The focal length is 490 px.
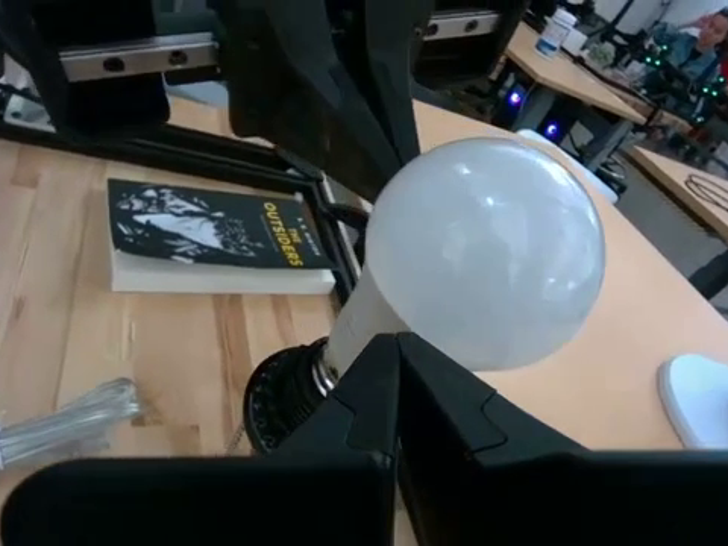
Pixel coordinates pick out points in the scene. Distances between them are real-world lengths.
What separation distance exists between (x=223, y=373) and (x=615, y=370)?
50.0 cm

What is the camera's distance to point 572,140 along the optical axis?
9.758 ft

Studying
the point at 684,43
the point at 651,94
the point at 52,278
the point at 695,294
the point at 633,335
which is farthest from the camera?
the point at 684,43

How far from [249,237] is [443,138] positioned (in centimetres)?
62.1

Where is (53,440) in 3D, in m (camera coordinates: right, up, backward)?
(-0.189, -0.102, -0.296)

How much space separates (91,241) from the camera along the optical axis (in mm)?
428

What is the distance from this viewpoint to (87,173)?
48.7 cm

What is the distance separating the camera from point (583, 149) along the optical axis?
296.6 centimetres

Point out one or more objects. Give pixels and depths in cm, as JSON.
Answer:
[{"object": "black paperback book", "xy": [219, 232], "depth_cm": 47.4}]

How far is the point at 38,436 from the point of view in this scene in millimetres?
293

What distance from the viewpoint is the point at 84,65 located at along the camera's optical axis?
0.479ft

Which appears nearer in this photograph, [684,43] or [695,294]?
[695,294]

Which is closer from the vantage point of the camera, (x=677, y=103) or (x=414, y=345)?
(x=414, y=345)

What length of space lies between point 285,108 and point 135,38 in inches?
1.97

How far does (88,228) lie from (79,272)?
56 millimetres

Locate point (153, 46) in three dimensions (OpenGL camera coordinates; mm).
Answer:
(-65, 71, -152)

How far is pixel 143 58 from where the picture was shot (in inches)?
6.00

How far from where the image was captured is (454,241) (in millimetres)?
112
